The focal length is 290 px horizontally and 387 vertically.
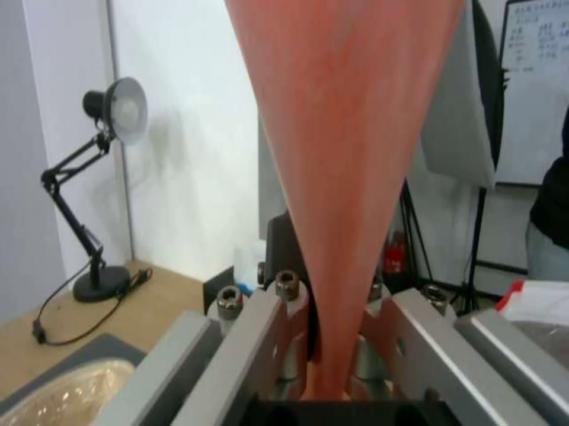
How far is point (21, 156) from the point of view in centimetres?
102.3

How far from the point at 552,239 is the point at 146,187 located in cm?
126.4

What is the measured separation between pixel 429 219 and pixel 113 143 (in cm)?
265.4

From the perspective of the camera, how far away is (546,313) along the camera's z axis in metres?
0.239

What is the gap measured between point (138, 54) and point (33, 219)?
66.2 centimetres

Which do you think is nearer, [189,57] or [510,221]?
[189,57]

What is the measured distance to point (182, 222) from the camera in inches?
35.68

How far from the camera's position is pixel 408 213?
8.093 feet

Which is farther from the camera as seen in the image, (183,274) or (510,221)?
(510,221)

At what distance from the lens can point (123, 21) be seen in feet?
2.861

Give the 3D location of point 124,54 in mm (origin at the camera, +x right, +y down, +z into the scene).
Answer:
(-504, -378, 896)

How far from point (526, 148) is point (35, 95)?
3.020 meters

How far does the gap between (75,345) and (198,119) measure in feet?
1.660

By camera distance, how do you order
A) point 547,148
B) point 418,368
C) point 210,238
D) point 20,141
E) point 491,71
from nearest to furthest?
point 418,368 → point 210,238 → point 20,141 → point 491,71 → point 547,148

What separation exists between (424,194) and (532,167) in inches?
31.51

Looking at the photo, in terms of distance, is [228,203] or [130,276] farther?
[130,276]

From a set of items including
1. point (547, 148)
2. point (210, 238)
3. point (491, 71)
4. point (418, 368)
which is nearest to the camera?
point (418, 368)

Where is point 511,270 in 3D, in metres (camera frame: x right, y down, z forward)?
(1.888, 0.340, 2.389)

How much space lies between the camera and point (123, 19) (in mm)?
870

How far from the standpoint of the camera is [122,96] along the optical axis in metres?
0.688

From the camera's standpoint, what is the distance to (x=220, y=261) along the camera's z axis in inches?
34.02

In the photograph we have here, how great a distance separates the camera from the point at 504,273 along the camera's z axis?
2475mm

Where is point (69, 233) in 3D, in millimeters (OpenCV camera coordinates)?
(-847, 52, 1126)
